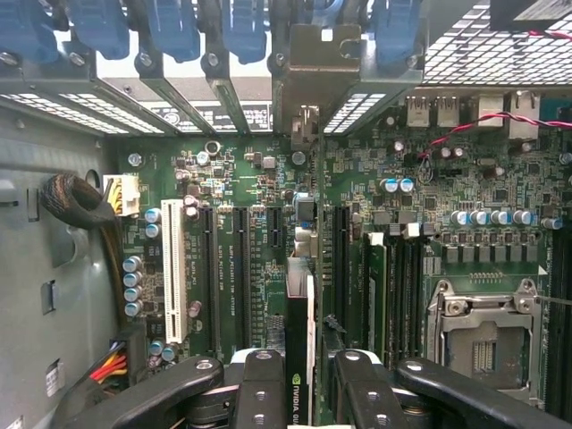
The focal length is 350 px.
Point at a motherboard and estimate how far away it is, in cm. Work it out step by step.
Location: (422, 240)
Edge pixels: (124, 280), (551, 252)
Apparent span = √((551 - 124)² + (280 - 252)²) = 428 px
Real span ≈ 27.2 cm
Distance from the camera = focal length × real span / apparent span = 350 × 27.2 / 428 = 22.2 cm
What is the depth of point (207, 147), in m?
0.216
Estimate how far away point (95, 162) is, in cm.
20.0
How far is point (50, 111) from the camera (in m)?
0.145
